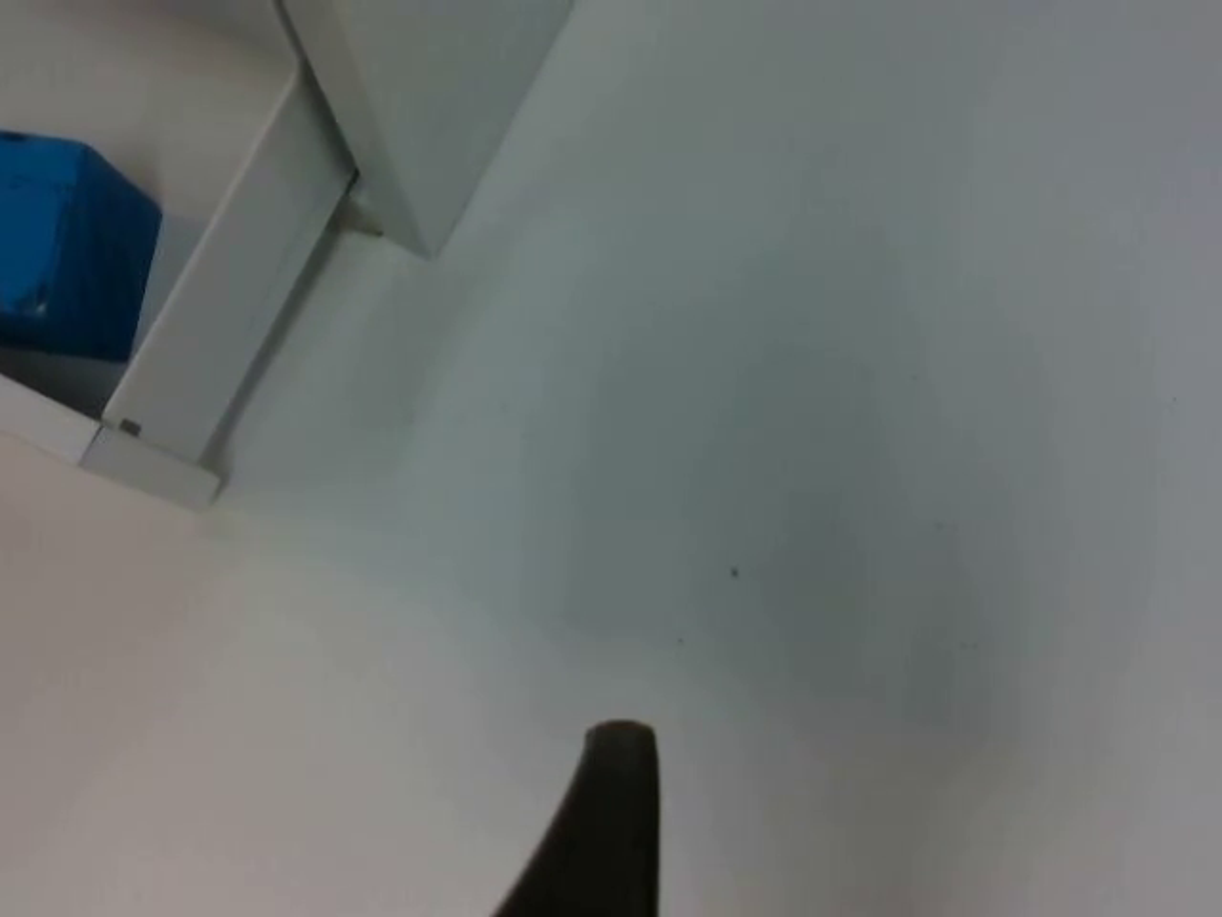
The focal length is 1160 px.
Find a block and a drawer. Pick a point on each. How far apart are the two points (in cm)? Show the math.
Block: at (79, 228), depth ≈ 32.2 cm
Drawer: at (193, 94), depth ≈ 37.5 cm
Difference in the image plane ≈ 5.6 cm
Depth difference = 37.5 − 32.2 = 5.3 cm
Distance = √(difference in the image plane² + depth difference²) = √(5.6² + 5.3²) = 7.7 cm
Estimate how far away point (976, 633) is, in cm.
35.6
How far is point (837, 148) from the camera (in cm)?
40.2
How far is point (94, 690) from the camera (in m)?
0.353
